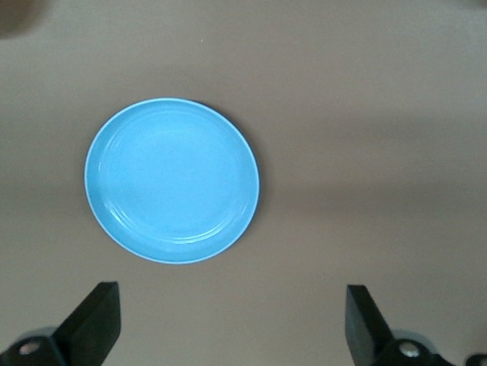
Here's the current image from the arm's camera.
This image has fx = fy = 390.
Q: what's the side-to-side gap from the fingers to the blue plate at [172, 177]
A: left by 9 cm
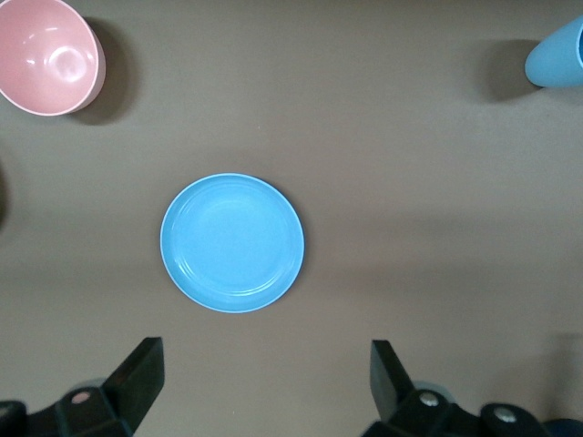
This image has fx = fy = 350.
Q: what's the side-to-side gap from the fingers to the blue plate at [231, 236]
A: left by 7 cm
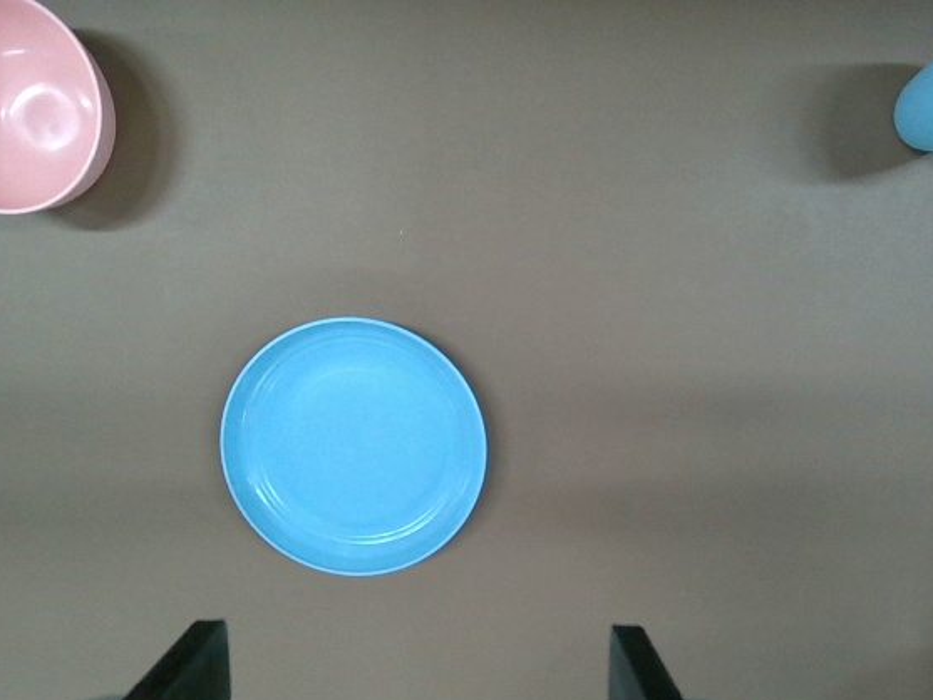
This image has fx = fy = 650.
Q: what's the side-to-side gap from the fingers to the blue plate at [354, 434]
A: left by 7 cm
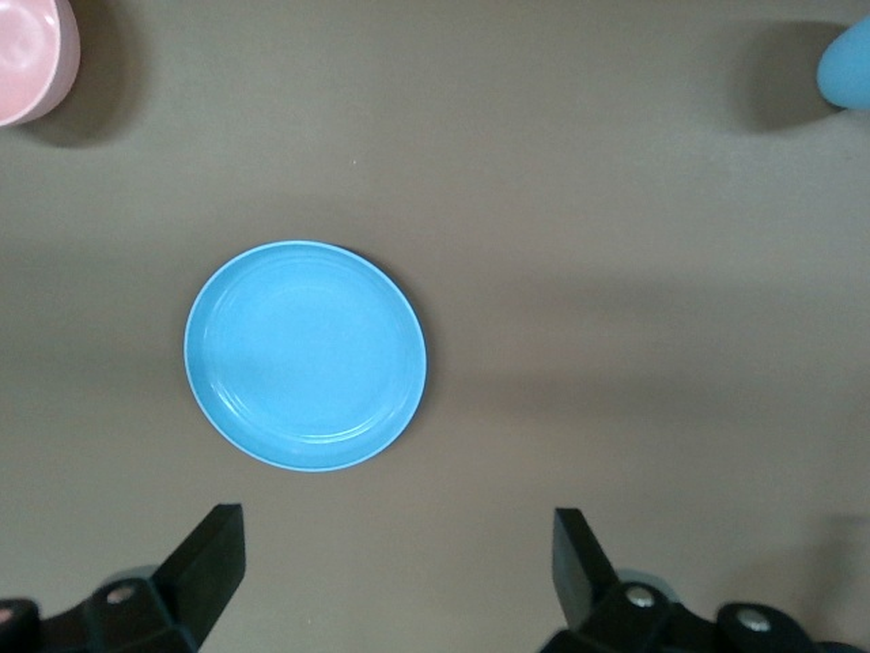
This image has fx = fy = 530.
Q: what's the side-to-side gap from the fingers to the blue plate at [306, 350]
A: left by 10 cm
